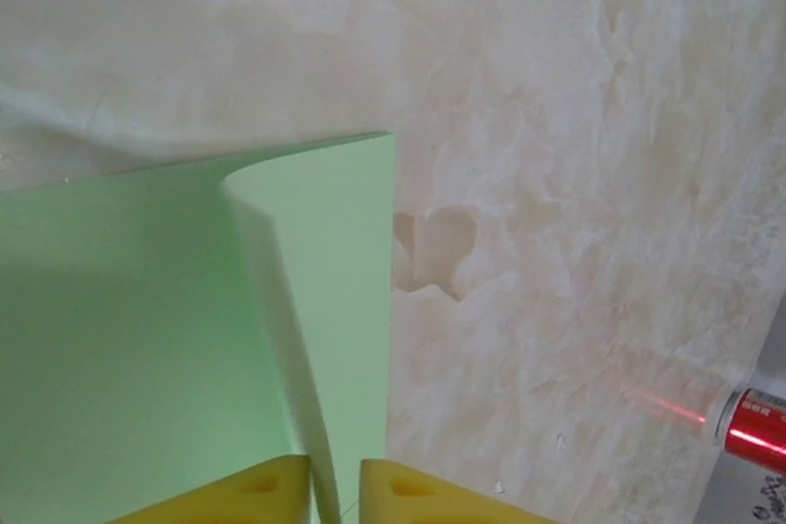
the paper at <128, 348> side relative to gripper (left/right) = left
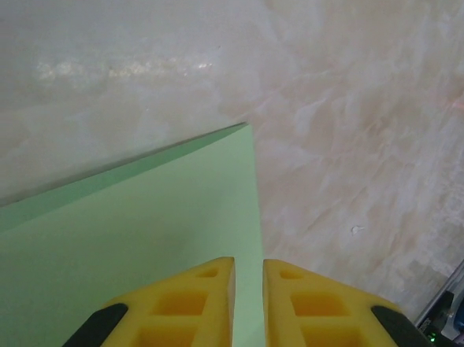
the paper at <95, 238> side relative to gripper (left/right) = left
